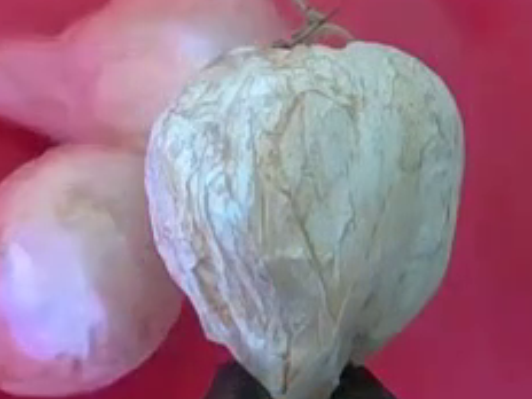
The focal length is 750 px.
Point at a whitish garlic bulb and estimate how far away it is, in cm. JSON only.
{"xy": [306, 134], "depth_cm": 9.1}
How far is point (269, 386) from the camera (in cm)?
9.2
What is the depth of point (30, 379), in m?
0.121
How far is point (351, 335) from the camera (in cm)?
9.5
